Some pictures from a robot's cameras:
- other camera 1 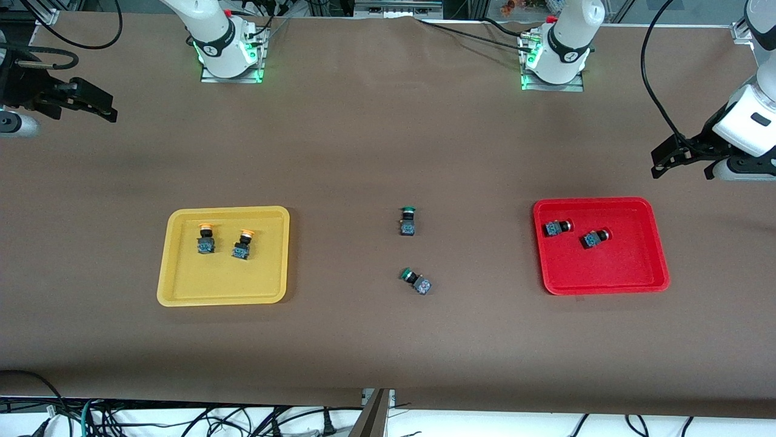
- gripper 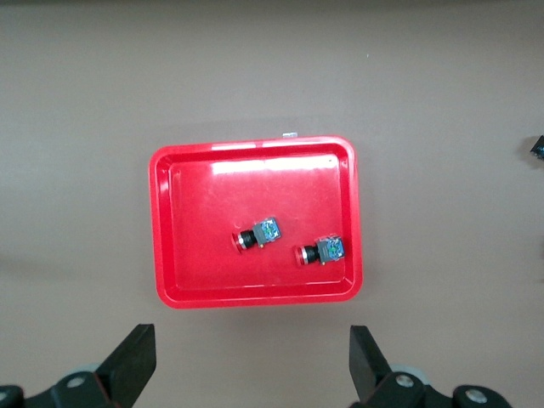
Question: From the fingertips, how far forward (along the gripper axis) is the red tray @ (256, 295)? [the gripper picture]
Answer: Close to 36.4 centimeters.

